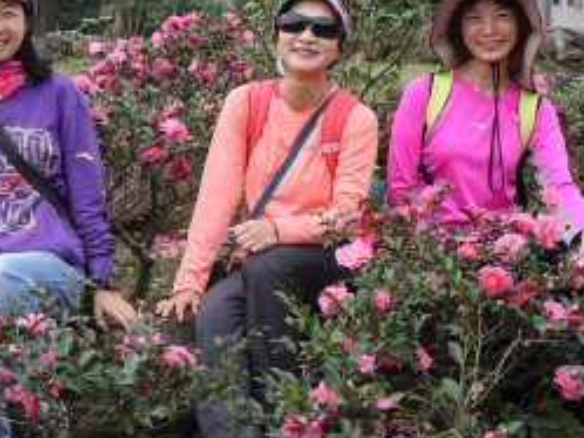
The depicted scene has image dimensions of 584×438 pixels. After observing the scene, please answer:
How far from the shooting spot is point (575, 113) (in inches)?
213

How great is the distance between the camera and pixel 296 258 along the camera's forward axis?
3423 mm

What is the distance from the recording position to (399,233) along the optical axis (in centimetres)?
312

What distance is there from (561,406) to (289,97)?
165 cm

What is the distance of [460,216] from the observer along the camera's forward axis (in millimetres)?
3403

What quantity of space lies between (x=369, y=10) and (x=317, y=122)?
1712mm

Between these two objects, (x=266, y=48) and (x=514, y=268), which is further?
(x=266, y=48)

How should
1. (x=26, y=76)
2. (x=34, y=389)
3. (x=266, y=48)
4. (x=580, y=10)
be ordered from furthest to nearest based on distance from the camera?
(x=580, y=10) → (x=266, y=48) → (x=26, y=76) → (x=34, y=389)

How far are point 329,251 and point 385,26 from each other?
2.24 m

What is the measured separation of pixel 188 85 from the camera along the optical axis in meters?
5.25

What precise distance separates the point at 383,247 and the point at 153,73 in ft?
7.83

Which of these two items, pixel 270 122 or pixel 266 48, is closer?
pixel 270 122

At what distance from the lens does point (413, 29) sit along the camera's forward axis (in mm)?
5668

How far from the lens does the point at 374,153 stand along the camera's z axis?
12.0 ft

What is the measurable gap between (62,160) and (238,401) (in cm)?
120

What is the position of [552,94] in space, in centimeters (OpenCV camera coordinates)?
(135, -66, 569)

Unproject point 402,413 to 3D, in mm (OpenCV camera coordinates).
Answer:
(298, 537, 3034)

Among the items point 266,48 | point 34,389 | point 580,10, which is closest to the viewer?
point 34,389

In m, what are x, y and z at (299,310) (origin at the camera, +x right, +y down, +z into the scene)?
(0.01, 0.24, 2.87)

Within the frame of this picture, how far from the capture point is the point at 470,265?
297cm

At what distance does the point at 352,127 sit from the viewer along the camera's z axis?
3.64 meters

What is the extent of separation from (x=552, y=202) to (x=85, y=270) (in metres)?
1.50

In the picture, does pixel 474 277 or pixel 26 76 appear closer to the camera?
pixel 474 277
